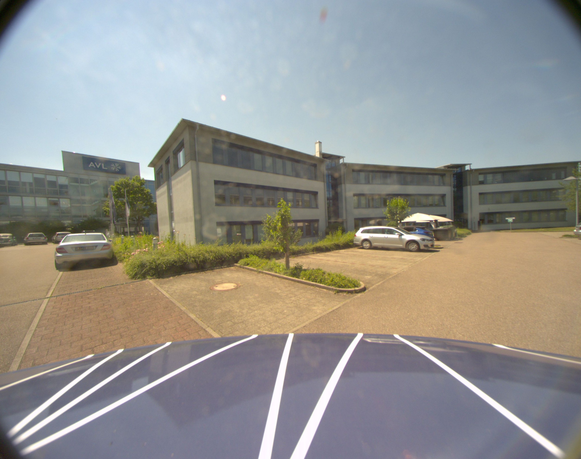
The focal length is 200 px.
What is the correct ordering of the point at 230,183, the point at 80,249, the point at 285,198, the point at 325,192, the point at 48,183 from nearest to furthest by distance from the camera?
1. the point at 80,249
2. the point at 230,183
3. the point at 285,198
4. the point at 325,192
5. the point at 48,183

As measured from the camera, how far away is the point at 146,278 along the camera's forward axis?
6266 millimetres

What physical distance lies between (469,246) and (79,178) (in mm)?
53151

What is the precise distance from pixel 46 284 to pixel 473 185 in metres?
46.3

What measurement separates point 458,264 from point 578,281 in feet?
9.96

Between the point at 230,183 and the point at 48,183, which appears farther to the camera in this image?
the point at 48,183

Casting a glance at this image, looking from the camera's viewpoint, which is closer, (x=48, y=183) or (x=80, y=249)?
(x=80, y=249)

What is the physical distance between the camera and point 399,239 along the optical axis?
38.4ft

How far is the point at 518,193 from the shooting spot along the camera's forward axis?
1282 inches

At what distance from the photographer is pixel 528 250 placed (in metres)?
11.0

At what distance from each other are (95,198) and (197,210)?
3536cm

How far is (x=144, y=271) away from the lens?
20.7ft

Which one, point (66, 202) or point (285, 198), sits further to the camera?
point (66, 202)

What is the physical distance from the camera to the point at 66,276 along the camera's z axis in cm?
766

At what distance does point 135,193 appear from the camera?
1303 inches

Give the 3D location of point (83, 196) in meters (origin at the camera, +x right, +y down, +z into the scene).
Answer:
(-38.90, -6.59, 38.12)

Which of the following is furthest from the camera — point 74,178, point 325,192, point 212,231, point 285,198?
point 74,178

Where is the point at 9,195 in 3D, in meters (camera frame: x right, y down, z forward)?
(-40.14, -5.20, 29.01)

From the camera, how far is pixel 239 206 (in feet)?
56.4

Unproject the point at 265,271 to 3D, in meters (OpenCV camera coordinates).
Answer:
(-0.90, 1.34, 6.85)

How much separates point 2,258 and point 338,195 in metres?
29.7

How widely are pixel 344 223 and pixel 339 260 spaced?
17.1 metres

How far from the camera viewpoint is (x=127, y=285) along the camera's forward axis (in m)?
6.10
